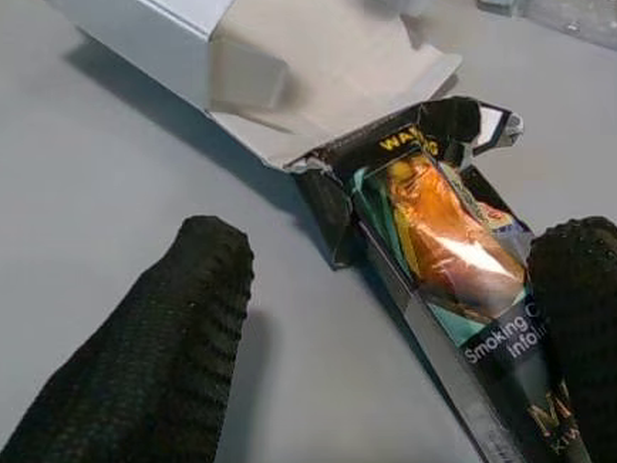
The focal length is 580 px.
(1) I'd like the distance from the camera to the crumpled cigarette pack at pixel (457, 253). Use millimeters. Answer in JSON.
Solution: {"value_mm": 113}
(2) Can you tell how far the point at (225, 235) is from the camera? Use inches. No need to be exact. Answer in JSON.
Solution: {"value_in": 4}
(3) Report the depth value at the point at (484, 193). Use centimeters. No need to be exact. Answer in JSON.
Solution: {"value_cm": 14}
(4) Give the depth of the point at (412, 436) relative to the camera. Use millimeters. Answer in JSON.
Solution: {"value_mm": 117}
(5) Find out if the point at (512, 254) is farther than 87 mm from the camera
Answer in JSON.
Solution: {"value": true}
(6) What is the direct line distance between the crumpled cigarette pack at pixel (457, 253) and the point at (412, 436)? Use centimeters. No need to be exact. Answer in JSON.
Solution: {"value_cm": 4}
